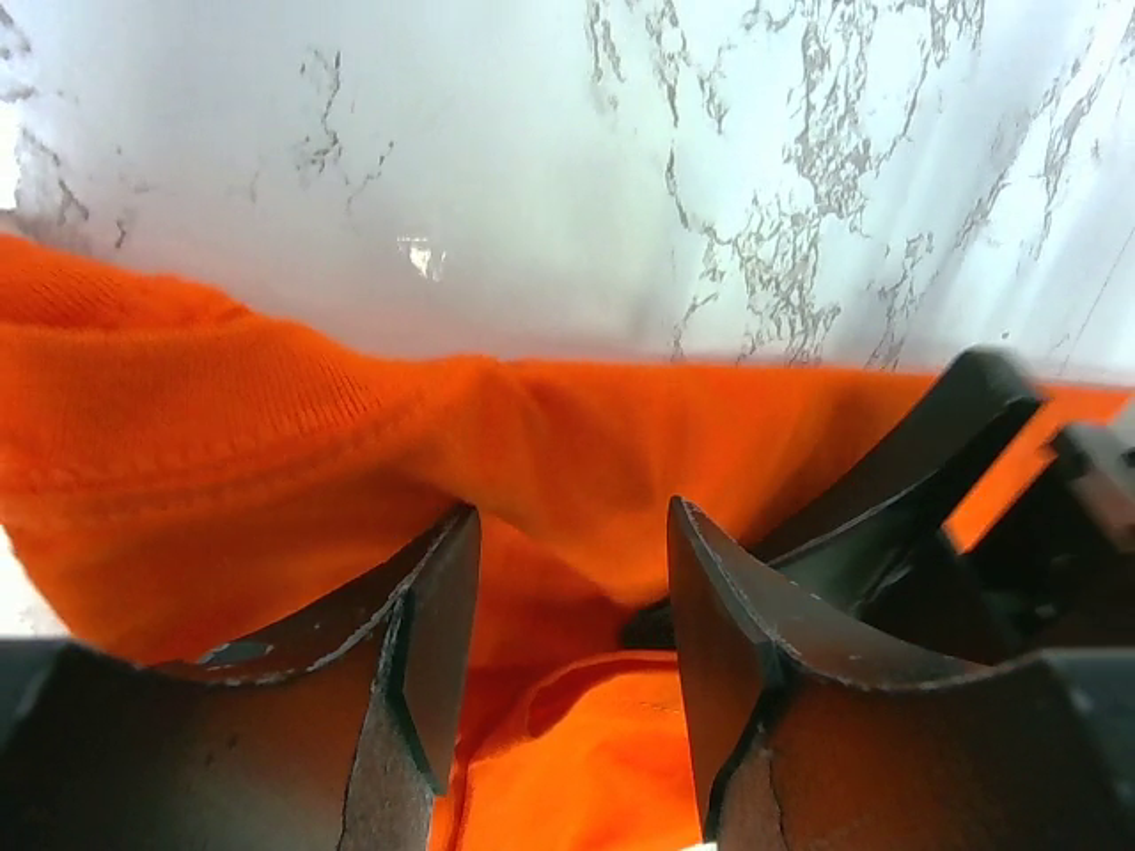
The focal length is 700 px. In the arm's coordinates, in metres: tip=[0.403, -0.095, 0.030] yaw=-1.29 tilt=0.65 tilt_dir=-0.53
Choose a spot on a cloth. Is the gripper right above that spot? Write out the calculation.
Cloth: at (210, 465)
Where the gripper would land: (566, 511)
Offset right in the picture ≈ -0.063 m
Offset up in the picture ≈ 0.033 m
Picture right, in the arm's axes = (cos(yaw), sin(yaw)) = (cos(-1.29), sin(-1.29)) = (0.277, -0.961)
Picture up, in the arm's axes = (-sin(yaw), cos(yaw)) = (0.961, 0.277)
Move = offset right × picture right + offset up × picture up = -0.063 × (0.277, -0.961) + 0.033 × (0.961, 0.277) = (0.014, 0.070) m
Goal = tip + move = (0.403, -0.095) + (0.014, 0.070) = (0.417, -0.025) m
Length of the move = √(0.014² + 0.070²) = 0.071 m
Lined up (within 0.02 m)? 0.071 ≥ 0.02, so no
